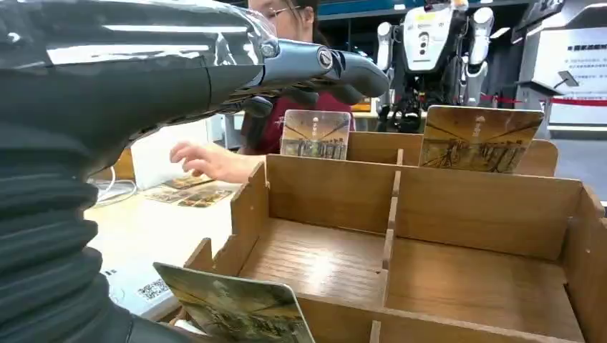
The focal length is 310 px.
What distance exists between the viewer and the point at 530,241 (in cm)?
17.6

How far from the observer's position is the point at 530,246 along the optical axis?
177 millimetres

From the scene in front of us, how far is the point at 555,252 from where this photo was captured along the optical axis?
173 mm

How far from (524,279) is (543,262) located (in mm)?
20

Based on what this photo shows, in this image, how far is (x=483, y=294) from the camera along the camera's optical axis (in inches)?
6.38

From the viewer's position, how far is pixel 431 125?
16.4 cm

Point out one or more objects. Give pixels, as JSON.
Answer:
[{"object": "picture card", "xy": [235, 312]}]

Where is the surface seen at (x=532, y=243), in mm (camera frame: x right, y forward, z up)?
(130, 176, -41)

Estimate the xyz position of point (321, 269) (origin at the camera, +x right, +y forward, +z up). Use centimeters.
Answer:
(0.8, 18.9, -6.0)

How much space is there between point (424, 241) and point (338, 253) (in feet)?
0.186

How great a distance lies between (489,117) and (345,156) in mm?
92

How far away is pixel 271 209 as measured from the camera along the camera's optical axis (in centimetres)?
23.5

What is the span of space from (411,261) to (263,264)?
3.65 inches

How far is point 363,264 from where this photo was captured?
189 mm

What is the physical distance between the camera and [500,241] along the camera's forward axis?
0.598 feet
